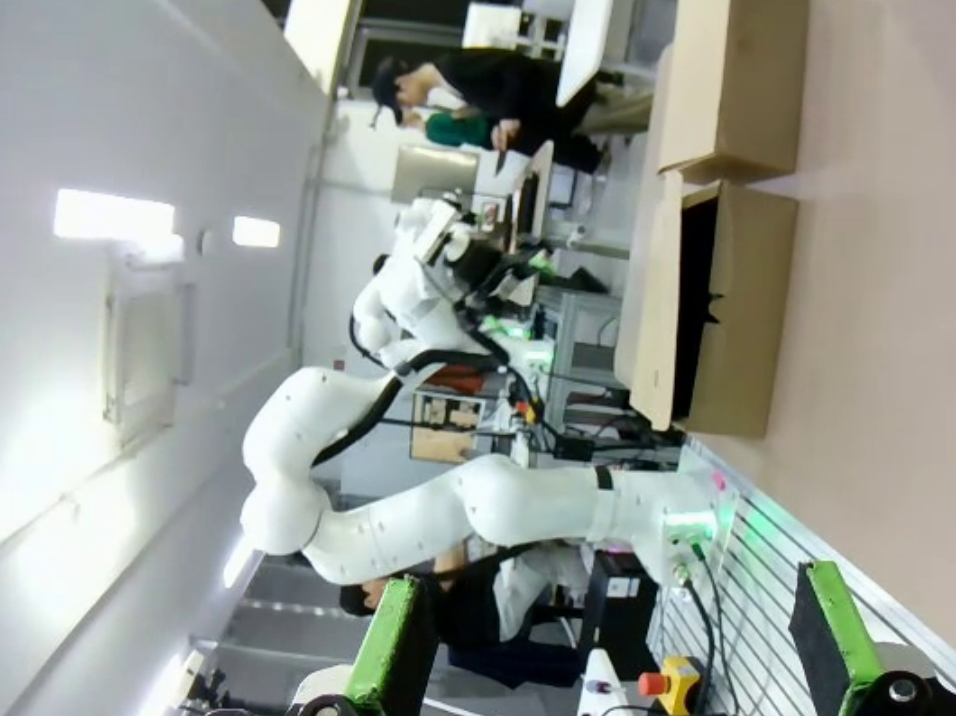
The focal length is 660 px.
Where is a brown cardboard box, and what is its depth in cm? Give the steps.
Location: (735, 226)
Endpoints: (697, 429), (729, 185)
Span in pixels = sqrt((729 - 697)**2 + (429 - 185)**2) = 246 px
True span ~ 24.5 cm
Depth = focal length * true span / span in pixels = 660 * 24.5 / 246 = 65.7 cm
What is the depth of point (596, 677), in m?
1.17
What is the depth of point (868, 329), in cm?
48.4
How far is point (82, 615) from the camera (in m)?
2.10
